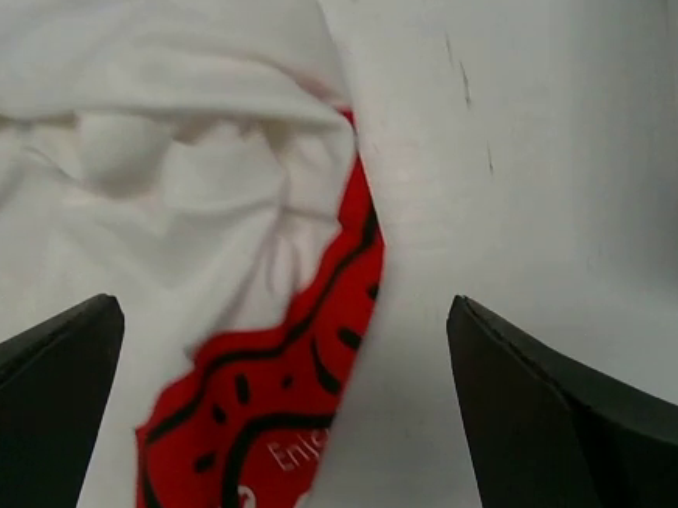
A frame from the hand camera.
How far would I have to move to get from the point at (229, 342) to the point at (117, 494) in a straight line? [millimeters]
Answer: ~90 millimeters
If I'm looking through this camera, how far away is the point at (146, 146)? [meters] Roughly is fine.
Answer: It's 0.23 meters away.
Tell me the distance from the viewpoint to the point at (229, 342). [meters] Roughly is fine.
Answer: Its depth is about 0.26 meters.
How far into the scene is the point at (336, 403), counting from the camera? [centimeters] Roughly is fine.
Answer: Roughly 26 centimeters.
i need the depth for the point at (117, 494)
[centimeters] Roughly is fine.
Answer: The camera is 27 centimeters from the point at (117, 494).
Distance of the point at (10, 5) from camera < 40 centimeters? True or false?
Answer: True.
